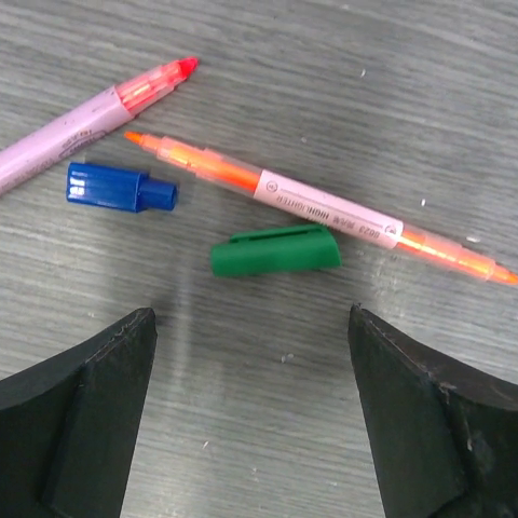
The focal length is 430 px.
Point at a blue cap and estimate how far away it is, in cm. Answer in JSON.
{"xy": [100, 186], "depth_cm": 13.2}
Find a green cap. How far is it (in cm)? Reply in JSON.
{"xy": [307, 247], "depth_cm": 13.6}
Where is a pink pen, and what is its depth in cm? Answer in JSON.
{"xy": [122, 101], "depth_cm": 12.8}
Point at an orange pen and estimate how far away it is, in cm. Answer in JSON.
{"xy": [263, 186], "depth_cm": 13.2}
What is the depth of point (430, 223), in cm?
14.3
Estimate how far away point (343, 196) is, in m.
0.14
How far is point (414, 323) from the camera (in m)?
0.15
